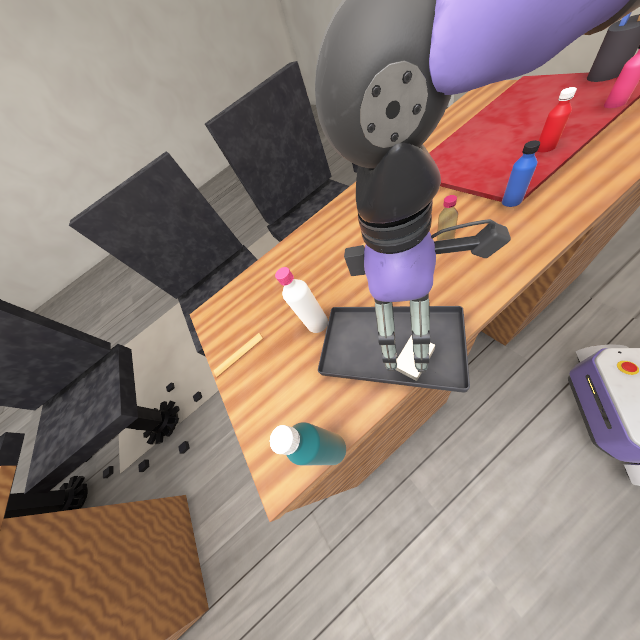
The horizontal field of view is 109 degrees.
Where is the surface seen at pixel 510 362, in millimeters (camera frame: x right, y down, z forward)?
(889, 198, 1069)

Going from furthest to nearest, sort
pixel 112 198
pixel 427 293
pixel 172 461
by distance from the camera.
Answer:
pixel 172 461 > pixel 112 198 > pixel 427 293

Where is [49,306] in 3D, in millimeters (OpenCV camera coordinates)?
(-4046, -202, 3424)

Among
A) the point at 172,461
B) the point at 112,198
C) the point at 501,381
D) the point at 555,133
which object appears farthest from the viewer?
the point at 172,461

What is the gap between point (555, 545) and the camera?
0.76 meters

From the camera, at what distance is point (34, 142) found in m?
2.70

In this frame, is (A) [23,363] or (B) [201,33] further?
(B) [201,33]

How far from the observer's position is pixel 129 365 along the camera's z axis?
4.171 feet

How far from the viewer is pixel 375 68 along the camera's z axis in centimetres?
10.1

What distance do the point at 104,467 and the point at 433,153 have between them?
2.58 metres

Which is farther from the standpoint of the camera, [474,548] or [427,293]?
[474,548]

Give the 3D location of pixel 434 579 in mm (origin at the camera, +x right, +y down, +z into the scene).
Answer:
(408, 925, 816)

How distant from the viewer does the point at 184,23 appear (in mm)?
2804

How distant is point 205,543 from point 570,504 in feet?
5.04

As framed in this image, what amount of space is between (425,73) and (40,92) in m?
4.65

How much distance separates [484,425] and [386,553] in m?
0.65

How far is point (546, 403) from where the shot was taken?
3.125 ft

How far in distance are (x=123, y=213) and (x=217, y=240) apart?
1.260 feet

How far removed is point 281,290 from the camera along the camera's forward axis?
745mm

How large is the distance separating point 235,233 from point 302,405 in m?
2.56

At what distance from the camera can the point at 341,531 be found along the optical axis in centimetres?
97.0

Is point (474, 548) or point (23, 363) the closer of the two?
point (474, 548)

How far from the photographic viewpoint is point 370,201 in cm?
15.5
